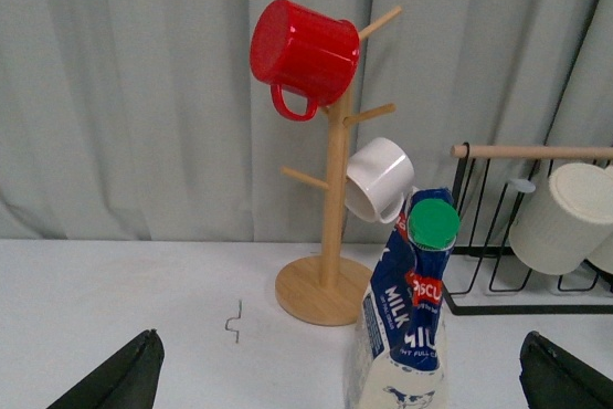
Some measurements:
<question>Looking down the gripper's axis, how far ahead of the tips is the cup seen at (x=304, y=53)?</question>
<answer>11.7 in</answer>
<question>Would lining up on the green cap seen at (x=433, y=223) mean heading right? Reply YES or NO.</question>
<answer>YES</answer>
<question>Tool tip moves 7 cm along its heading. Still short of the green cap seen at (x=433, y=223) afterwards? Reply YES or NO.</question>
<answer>YES</answer>
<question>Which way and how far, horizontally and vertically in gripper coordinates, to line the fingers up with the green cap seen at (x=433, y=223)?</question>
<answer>right by 3.0 in / down by 2.2 in</answer>
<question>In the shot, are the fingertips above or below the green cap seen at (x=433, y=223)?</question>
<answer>below</answer>
